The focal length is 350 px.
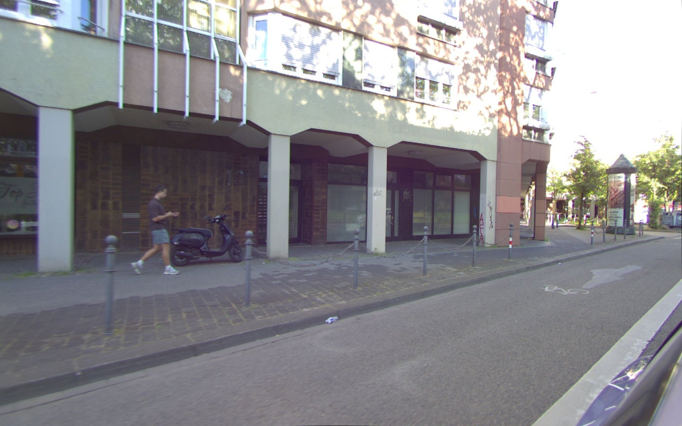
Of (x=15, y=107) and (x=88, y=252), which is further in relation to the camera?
(x=88, y=252)

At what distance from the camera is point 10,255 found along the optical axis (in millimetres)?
8393

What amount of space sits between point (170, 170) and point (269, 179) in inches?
125

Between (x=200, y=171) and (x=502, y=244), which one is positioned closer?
(x=200, y=171)

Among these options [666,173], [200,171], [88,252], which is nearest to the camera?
[88,252]

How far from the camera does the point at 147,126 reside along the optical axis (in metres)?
9.72

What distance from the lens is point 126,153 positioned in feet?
31.3

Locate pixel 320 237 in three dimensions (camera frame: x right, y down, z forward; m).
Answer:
(-0.57, 0.96, 12.34)

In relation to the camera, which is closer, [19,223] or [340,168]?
[19,223]

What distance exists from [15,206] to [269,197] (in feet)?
19.7

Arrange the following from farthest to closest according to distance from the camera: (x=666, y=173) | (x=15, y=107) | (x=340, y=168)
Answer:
(x=666, y=173), (x=340, y=168), (x=15, y=107)

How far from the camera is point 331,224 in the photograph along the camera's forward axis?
12.9 meters

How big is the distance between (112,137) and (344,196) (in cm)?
744

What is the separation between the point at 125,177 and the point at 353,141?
6476 mm

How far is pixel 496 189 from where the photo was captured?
519 inches

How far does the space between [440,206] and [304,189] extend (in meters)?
6.40

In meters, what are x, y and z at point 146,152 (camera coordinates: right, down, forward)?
(-5.26, -1.49, 9.75)

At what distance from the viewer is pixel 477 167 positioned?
1648cm

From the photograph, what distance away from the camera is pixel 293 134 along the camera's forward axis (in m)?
10.6

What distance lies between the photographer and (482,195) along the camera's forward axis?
13.1 m

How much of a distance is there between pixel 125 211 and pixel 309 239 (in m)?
5.65

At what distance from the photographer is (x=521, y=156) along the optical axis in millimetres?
13578

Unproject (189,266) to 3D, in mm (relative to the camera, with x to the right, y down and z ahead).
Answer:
(-3248, 1219, 7778)
